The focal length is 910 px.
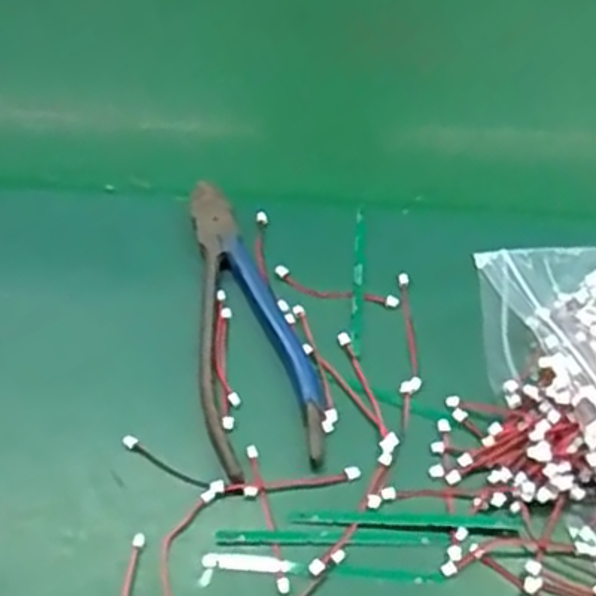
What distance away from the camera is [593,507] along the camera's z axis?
1.154ft

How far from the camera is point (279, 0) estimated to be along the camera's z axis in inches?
27.30

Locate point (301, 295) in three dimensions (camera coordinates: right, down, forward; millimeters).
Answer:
(1, -1, 411)

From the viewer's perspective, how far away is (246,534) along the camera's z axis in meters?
0.345

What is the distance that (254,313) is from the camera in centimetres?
40.1

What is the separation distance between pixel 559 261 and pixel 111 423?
20.2 cm

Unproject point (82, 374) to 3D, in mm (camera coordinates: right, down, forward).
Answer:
(-92, 32, 384)

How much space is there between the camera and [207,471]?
1.172 ft

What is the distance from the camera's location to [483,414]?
0.377 metres

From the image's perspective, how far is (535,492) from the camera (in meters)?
0.354

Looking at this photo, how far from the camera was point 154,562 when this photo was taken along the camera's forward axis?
0.338 meters

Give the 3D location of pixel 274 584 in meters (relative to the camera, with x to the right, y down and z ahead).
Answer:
(-0.009, 0.105, 0.336)

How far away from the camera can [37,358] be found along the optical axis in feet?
1.268

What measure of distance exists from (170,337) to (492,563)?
0.157m
